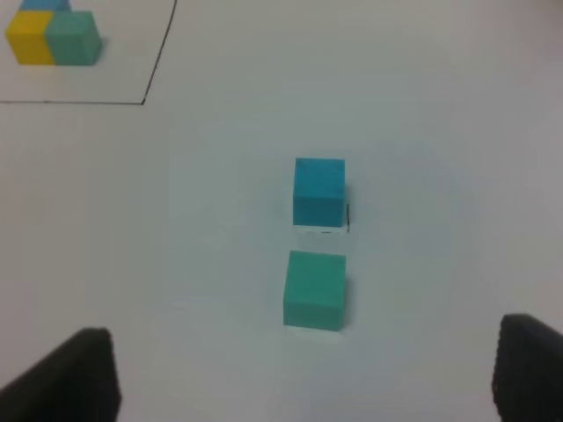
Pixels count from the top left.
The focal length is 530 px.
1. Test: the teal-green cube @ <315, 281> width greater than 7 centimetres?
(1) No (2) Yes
(1) No
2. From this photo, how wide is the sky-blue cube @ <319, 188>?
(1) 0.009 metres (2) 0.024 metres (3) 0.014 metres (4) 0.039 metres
(4) 0.039 metres
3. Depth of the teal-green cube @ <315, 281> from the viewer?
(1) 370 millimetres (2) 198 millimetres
(1) 370 millimetres
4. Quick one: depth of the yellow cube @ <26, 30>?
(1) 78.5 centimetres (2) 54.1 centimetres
(2) 54.1 centimetres
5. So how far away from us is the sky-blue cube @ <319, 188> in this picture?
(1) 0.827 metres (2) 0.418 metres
(2) 0.418 metres
